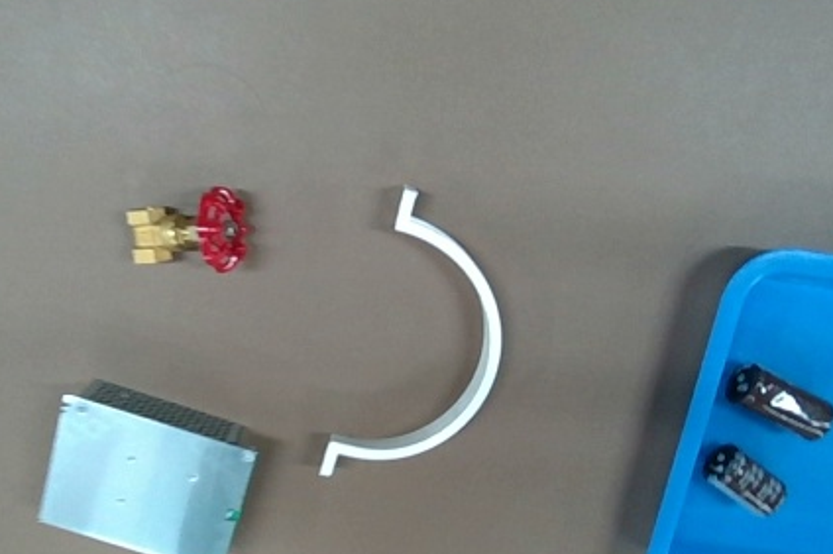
Tell me how wide the perforated metal box is. Report lengths in cm.
13.1 cm
In this picture, how far from the camera is the perforated metal box in cm?
50.5 cm
For this image, determine the depth of the white curved bracket. Report lengths in cm.
51.2 cm
